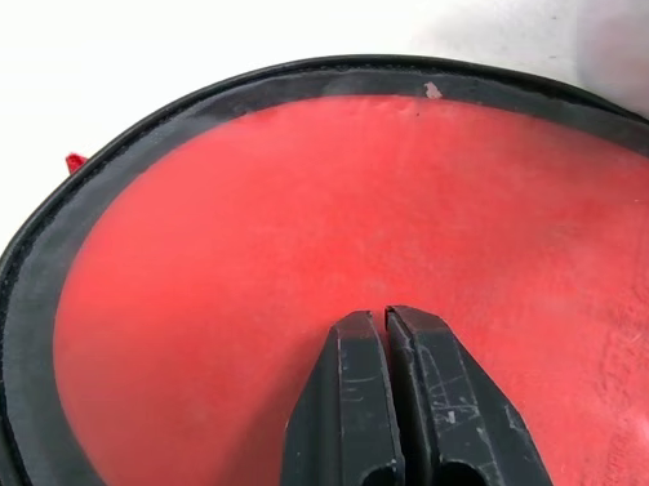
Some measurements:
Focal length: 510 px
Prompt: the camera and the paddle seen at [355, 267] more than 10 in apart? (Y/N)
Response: N.

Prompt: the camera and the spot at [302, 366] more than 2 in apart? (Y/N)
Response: Y.

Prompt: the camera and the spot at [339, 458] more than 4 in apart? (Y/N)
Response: N.

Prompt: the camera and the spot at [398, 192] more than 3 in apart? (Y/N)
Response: Y.

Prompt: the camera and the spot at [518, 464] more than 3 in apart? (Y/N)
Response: N.

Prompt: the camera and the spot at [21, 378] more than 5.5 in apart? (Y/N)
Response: N.

